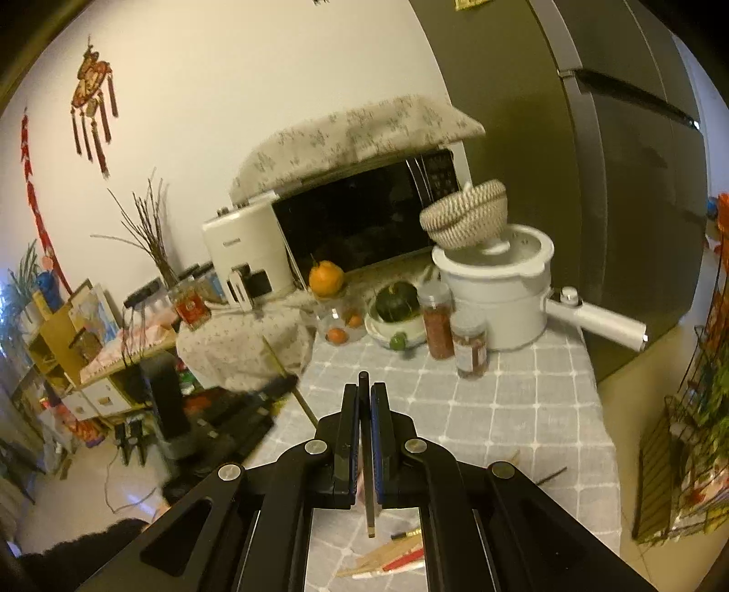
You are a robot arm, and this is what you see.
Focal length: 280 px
If you stretched a string from point [417, 407] straight to point [158, 399], how long would it be (centimeters)? Return JSON.
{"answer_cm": 39.5}
If you stretched a string from point [242, 354] straight to point [163, 135], how long would it be (centimeters)? Return JSON.
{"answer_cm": 88.7}
If you stretched a string from point [372, 199] straight to point [219, 442], how long would it be (centimeters)? Return JSON.
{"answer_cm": 57.9}
Of point [219, 442] and point [163, 135], which lies nearer to the camera? Return JSON.
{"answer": "point [219, 442]"}
What's the camera's distance to point [242, 354] (centimeters)? Return JSON.
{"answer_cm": 77.4}
What's the distance to point [438, 242] from the camera position (centimeters)? Return JSON.
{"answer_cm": 49.3}
